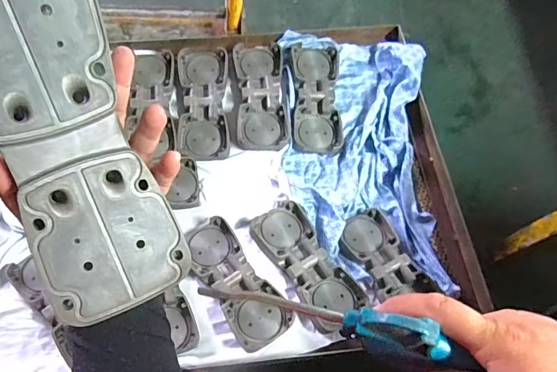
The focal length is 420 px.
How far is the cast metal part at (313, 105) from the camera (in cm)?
89.2
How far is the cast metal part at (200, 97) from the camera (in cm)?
87.1
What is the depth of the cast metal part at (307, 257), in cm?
75.4
